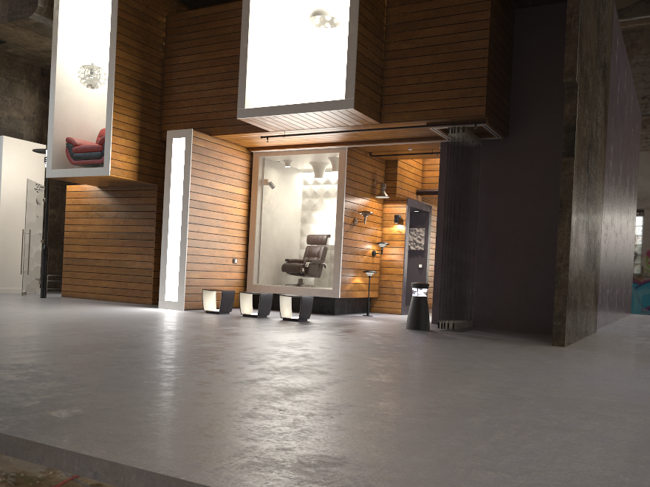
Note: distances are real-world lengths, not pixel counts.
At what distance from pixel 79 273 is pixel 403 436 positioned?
11213 mm

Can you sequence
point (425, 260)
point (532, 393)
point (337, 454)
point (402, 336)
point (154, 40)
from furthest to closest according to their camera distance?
point (425, 260) > point (154, 40) > point (402, 336) > point (532, 393) > point (337, 454)

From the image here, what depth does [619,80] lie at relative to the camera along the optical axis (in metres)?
13.0

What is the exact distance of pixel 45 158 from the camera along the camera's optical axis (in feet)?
41.3

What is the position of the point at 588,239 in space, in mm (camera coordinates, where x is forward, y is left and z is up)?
(9499, -3807, 56)

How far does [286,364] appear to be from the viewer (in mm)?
5274

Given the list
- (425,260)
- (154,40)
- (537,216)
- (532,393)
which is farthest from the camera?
(425,260)

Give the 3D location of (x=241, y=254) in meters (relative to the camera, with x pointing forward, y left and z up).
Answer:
(12.47, 1.58, -0.22)

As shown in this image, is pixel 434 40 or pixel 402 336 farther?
pixel 434 40

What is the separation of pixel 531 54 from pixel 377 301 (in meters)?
5.39

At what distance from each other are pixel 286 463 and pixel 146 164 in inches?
396

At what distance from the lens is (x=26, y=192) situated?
13.8 meters

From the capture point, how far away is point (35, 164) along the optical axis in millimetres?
13975

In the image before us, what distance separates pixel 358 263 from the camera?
1225 cm

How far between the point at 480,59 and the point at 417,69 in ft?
3.06

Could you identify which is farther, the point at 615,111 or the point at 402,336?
the point at 615,111

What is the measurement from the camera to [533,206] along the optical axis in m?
10.2

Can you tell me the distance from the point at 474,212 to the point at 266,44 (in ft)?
13.9

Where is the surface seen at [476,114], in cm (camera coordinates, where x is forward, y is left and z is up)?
(932, -212, 182)

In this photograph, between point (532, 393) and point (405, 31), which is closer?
point (532, 393)

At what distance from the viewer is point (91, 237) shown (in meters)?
12.9

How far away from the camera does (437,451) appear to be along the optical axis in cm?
286

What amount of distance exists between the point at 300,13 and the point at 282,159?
272cm
